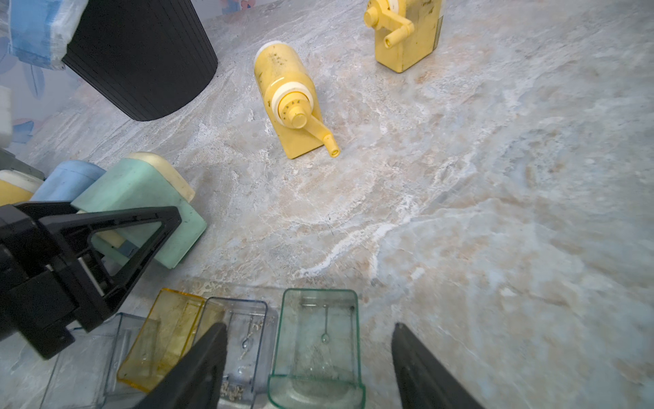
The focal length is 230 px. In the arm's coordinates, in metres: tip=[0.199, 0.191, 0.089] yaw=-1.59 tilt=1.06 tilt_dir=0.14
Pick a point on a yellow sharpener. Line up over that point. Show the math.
Yellow sharpener: at (293, 103)
Spot straight below the gripper: (343, 346)
Gap right in the image ≈ -0.018 m
Gap up in the image ≈ 0.155 m
Image right, in the arm's axes = (cos(yaw), sin(yaw)) = (cos(-1.59), sin(-1.59)) = (-0.019, -1.000)
Image up, in the arm's axes = (-sin(yaw), cos(yaw)) = (1.000, -0.019)
Move = gap right · image right + gap up · image up = -0.018 · (-0.019, -1.000) + 0.155 · (1.000, -0.019) = (0.155, 0.015) m
Target = tip + move = (0.199, 0.191) + (0.155, 0.015) = (0.354, 0.206) m
Length of the move = √(0.155² + 0.015²) = 0.156 m
Lined up before the move (within 0.02 m)? 0.156 ≥ 0.02, so no
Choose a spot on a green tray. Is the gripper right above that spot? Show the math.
Green tray: at (318, 339)
Spot straight below the gripper: (343, 346)
Gap right in the image ≈ -0.017 m
Gap up in the image ≈ 0.004 m
Image right, in the arm's axes = (cos(yaw), sin(yaw)) = (cos(-1.59), sin(-1.59)) = (-0.019, -1.000)
Image up, in the arm's axes = (-sin(yaw), cos(yaw)) = (1.000, -0.019)
Move = gap right · image right + gap up · image up = -0.017 · (-0.019, -1.000) + 0.004 · (1.000, -0.019) = (0.004, 0.017) m
Target = tip + move = (0.199, 0.191) + (0.004, 0.017) = (0.203, 0.208) m
Length of the move = √(0.004² + 0.017²) = 0.017 m
Lined up (within 0.02 m)? 0.017 < 0.02, so yes
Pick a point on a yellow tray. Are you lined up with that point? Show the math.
Yellow tray: at (160, 336)
Spot straight below the gripper: (343, 346)
Gap right in the image ≈ -0.152 m
Gap up in the image ≈ 0.006 m
Image right, in the arm's axes = (cos(yaw), sin(yaw)) = (cos(-1.59), sin(-1.59)) = (-0.019, -1.000)
Image up, in the arm's axes = (-sin(yaw), cos(yaw)) = (1.000, -0.019)
Move = gap right · image right + gap up · image up = -0.152 · (-0.019, -1.000) + 0.006 · (1.000, -0.019) = (0.009, 0.152) m
Target = tip + move = (0.199, 0.191) + (0.009, 0.152) = (0.208, 0.343) m
Length of the move = √(0.009² + 0.152²) = 0.152 m
Lined up (within 0.02 m)? 0.152 ≥ 0.02, so no
